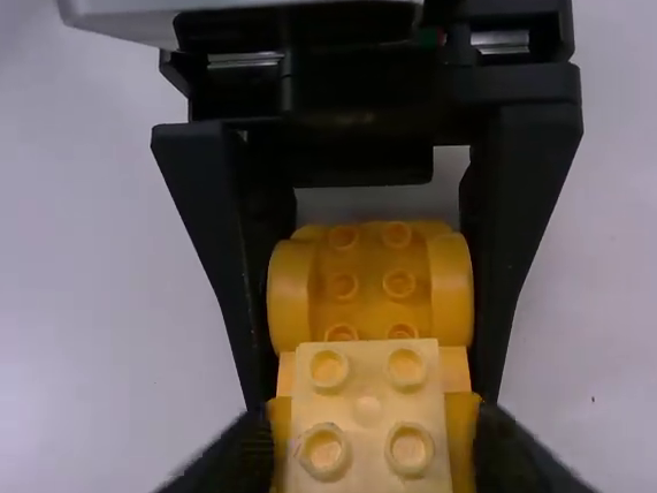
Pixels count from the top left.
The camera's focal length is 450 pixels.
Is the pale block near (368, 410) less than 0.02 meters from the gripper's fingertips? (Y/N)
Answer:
Y
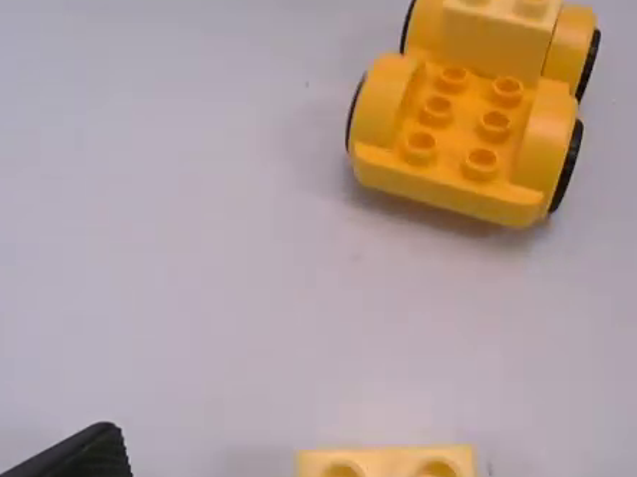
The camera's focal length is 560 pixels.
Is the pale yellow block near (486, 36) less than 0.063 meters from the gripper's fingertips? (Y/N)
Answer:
N
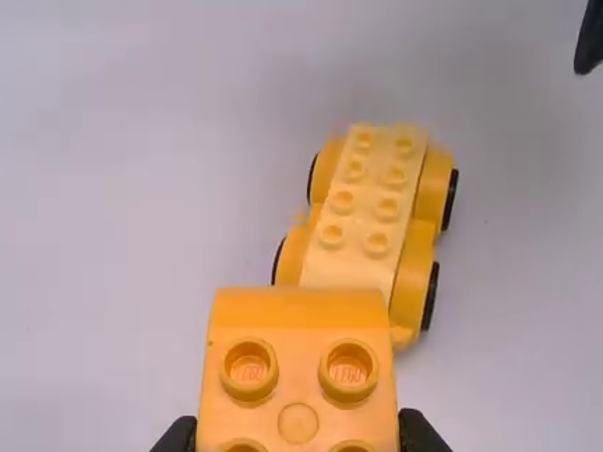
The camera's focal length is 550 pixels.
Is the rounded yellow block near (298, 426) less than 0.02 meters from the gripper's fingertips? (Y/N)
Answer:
Y
